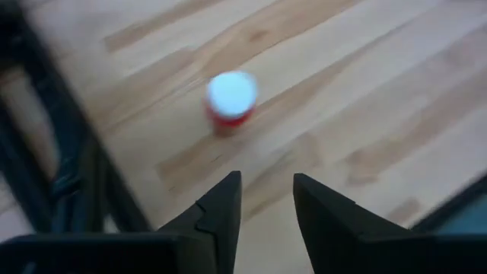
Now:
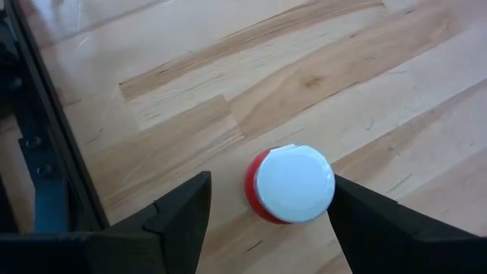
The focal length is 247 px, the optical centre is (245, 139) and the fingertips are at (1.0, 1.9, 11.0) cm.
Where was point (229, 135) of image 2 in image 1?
[193, 79]
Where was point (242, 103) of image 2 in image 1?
[203, 52]
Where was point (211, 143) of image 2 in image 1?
[180, 85]
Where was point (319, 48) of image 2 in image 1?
[265, 6]
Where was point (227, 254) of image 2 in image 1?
[196, 165]
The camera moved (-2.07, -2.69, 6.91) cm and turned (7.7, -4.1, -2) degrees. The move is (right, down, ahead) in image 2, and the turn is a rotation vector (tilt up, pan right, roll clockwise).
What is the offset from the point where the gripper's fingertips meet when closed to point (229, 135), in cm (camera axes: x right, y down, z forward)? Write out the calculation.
Same point in image 1: (193, 79)
Lens distortion: small
With the camera's turn undone = (193, 79) rotated by (-7.7, 4.1, 2) degrees = (214, 112)
Disparity in y = 112 − 135 = -23 px
Pixels from centre = 112 − 139 = -27 px
Depth = (focal length × move down − pixels from centre × move ahead) / disparity = (247 × (-2.69) − (-27) × 6.91) / (-23) = (-664.43 − (-186.57)) / (-23) = -477.86 / (-23) = 20.8 cm
Right of the camera = (x − centre x) × depth / focal length = (229 − 245) × 20.8 / 247 = -1.3 cm
Down from the camera = (y − centre y) × depth / focal length = (135 − 139) × 20.8 / 247 = -0.3 cm
From the fingertips = (right, down, depth) − fingertips = (-1.3, -0.3, 20.8) − (1.0, 1.9, 11.0) = (-2.3, -2.2, 9.8) cm
Between the fingers? no
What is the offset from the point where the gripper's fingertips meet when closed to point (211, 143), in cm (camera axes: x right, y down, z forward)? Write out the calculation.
Same point in image 1: (180, 85)
Lens distortion: small
With the camera's turn undone = (180, 85) rotated by (-7.7, 4.1, 2) degrees = (201, 118)
Disparity in y = 118 − 143 = -25 px
Pixels from centre = 118 − 139 = -21 px
Depth = (focal length × move down − pixels from centre × move ahead) / disparity = (247 × (-2.69) − (-21) × 6.91) / (-25) = (-664.43 − (-145.11)) / (-25) = -519.32 / (-25) = 20.8 cm
Right of the camera = (x − centre x) × depth / focal length = (211 − 245) × 20.8 / 247 = -2.9 cm
Down from the camera = (y − centre y) × depth / focal length = (143 − 139) × 20.8 / 247 = 0.3 cm
From the fingertips = (right, down, depth) − fingertips = (-2.9, 0.3, 20.8) − (1.0, 1.9, 11.0) = (-3.9, -1.6, 9.8) cm
Between the fingers? no
